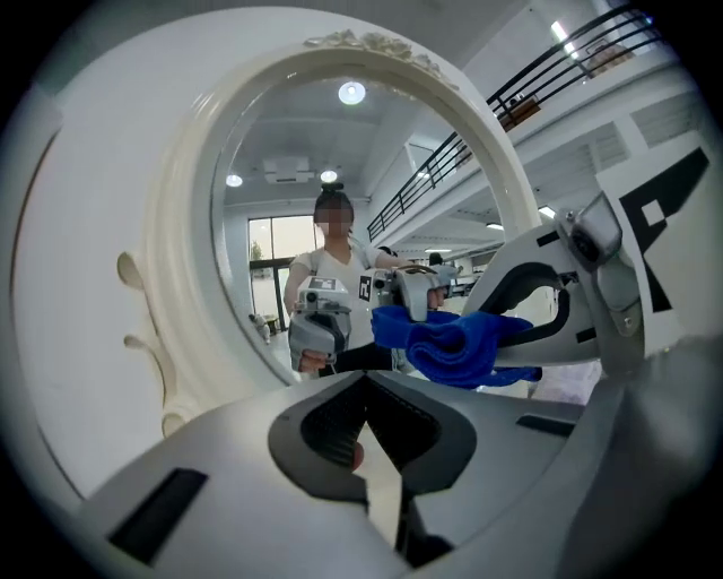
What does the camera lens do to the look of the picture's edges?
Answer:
The wide fisheye lens bends the view and leaves the corners dark.
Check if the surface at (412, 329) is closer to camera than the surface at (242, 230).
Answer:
Yes.
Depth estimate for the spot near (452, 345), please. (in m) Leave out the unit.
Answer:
0.10
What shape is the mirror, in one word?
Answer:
Oval
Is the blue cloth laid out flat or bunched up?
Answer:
Folded and bunched up
